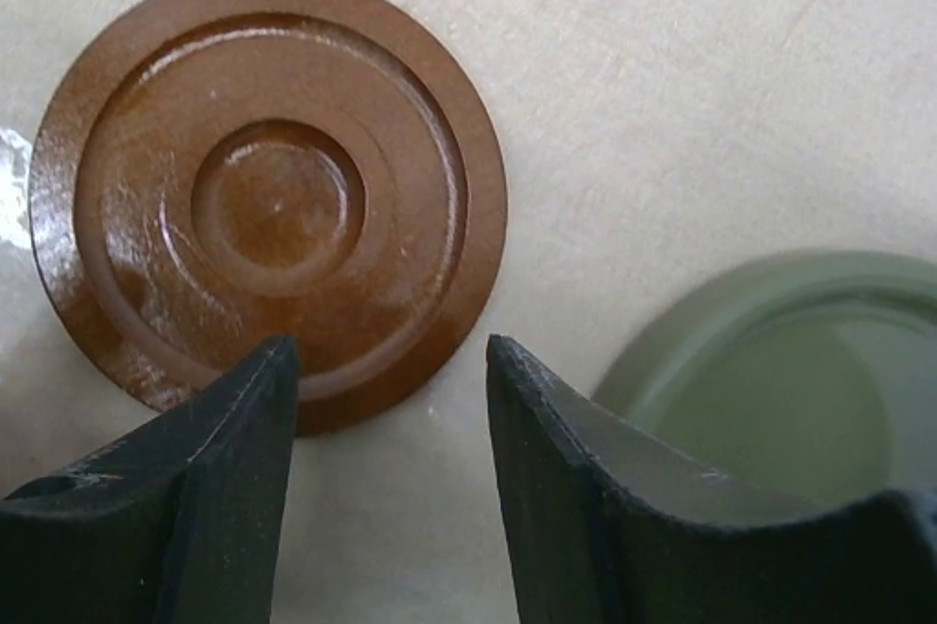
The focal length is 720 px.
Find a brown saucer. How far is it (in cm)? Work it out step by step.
Pixel: (266, 158)
Edge pixels: (33, 160), (503, 236)
Size in the image = √((503 - 33)² + (236 - 160)²) = 476 px
True size ≈ 11.0 cm
Distance from the camera = focal length × true size / size in the image = 720 × 11.0 / 476 = 16.6 cm
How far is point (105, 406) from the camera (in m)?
0.167
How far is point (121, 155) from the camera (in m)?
0.164
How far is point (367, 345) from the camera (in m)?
0.171
